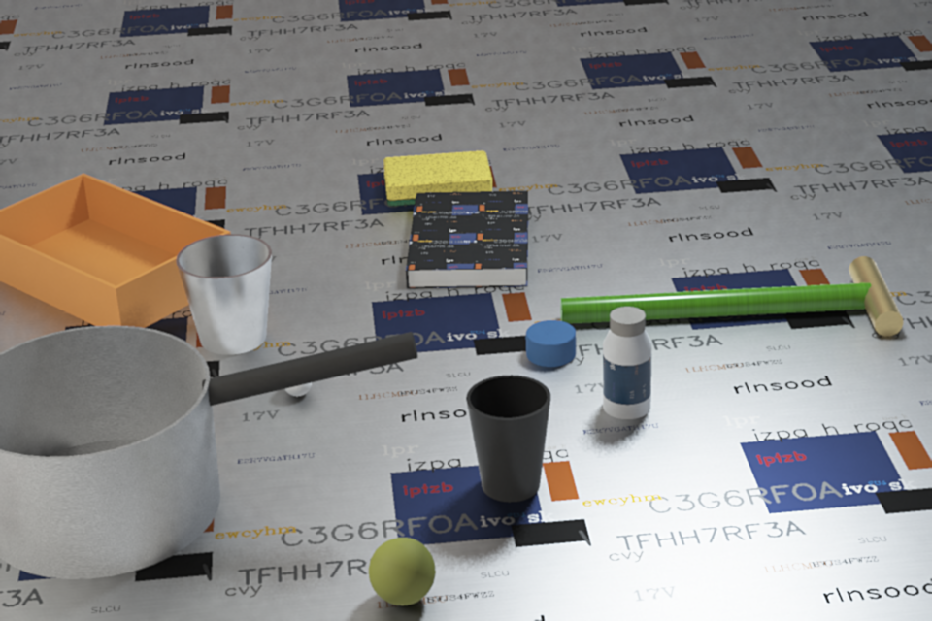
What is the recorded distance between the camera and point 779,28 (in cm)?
239.5

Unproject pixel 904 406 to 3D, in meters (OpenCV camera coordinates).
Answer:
(0.383, 0.084, 1.593)

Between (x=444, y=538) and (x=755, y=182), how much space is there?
71.4 centimetres

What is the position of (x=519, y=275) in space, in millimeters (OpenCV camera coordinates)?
(53, -35, 1803)

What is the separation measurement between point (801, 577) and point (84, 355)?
2.038ft

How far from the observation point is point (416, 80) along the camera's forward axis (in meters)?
2.287

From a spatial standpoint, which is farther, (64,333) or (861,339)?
(861,339)

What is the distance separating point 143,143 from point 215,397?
0.770 meters

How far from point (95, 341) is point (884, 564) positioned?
0.671 meters

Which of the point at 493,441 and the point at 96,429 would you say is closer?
the point at 493,441

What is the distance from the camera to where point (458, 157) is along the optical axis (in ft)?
6.623

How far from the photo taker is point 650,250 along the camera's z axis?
186.3 centimetres

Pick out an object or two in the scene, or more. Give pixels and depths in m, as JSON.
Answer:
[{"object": "sponge", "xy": [435, 175], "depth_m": 1.981}, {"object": "bottle", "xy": [627, 365], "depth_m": 1.564}]

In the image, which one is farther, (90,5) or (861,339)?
(90,5)

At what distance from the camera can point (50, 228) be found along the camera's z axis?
1932 mm

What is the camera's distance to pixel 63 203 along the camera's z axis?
1935mm

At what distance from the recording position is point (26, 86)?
7.596ft

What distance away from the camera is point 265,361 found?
1.700 meters
